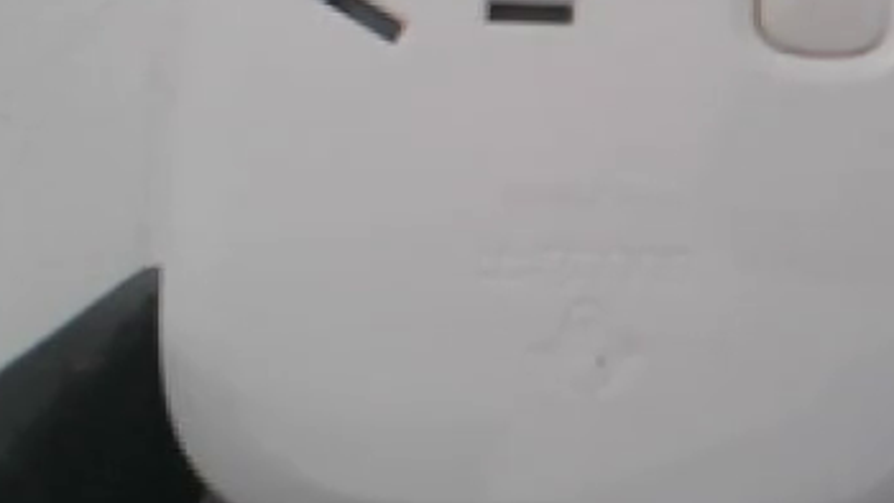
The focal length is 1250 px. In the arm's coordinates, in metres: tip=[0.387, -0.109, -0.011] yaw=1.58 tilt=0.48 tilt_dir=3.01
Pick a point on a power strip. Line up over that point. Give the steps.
Power strip: at (588, 154)
Going straight down, the gripper lands at: (587, 405)
Error right in the image: about -0.002 m
Error up in the image: about 0.022 m
Image right, in the arm's axes = (cos(yaw), sin(yaw)) = (cos(1.58), sin(1.58)) = (-0.009, 1.000)
Image up, in the arm's axes = (-sin(yaw), cos(yaw)) = (-1.000, -0.009)
Move = error right * image right + error up * image up = -0.002 * (-0.009, 1.000) + 0.022 * (-1.000, -0.009) = (-0.022, -0.002) m
Target = tip + move = (0.387, -0.109) + (-0.022, -0.002) = (0.365, -0.111) m
Distance to move = sqrt((-0.022)^2 + (-0.002)^2) = 0.022 m
Already lined up (within 0.02 m)? 0.022 >= 0.02, so no
